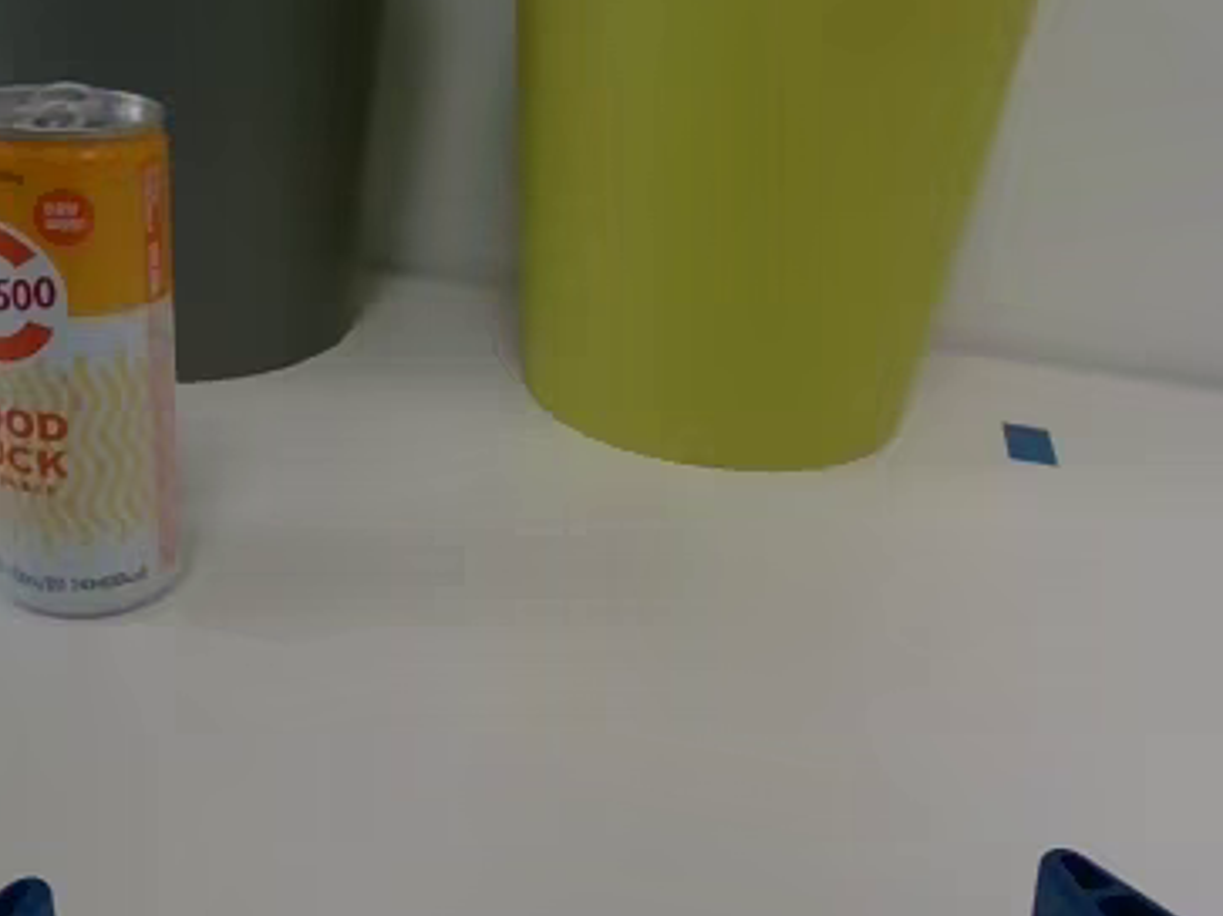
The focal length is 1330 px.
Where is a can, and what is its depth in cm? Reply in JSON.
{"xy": [62, 230], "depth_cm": 31.1}
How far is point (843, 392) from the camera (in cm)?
48.4
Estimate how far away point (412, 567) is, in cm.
40.8
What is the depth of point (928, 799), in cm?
32.9
